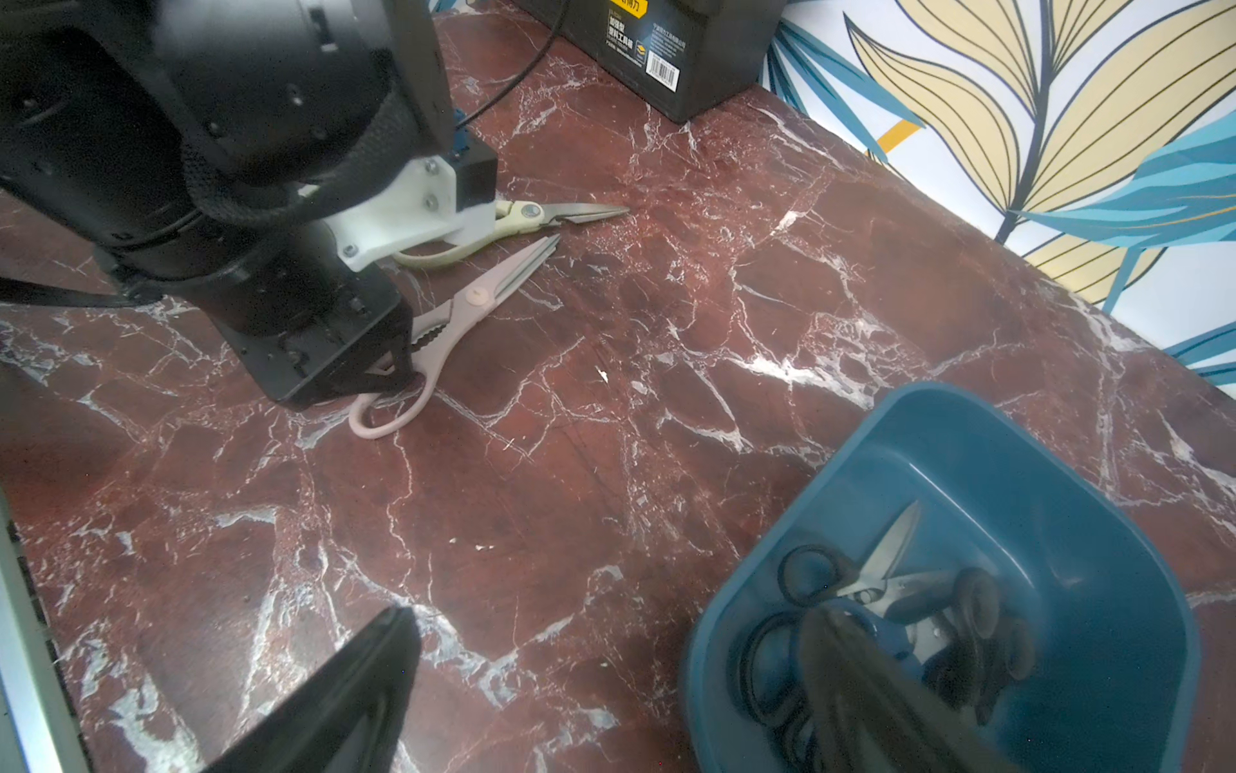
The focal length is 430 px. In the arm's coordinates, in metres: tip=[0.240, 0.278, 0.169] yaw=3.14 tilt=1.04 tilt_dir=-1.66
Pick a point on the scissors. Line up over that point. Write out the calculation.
Scissors: at (444, 323)
Where the gripper would land: (566, 658)
Error right in the picture ≈ -0.097 m
Error up in the picture ≈ 0.187 m
Picture right, in the arm's axes = (cos(yaw), sin(yaw)) = (cos(3.14), sin(3.14)) = (-1.000, 0.002)
Picture up, in the arm's axes = (-sin(yaw), cos(yaw)) = (-0.002, -1.000)
Move = error right · picture right + error up · picture up = -0.097 · (-1.000, 0.002) + 0.187 · (-0.002, -1.000) = (0.097, -0.187) m
Target = tip + move = (0.240, 0.278) + (0.097, -0.187) = (0.337, 0.091) m
Distance to move = √(0.097² + (-0.187)²) = 0.211 m
Already lined up (within 0.02 m)? 0.211 ≥ 0.02, so no
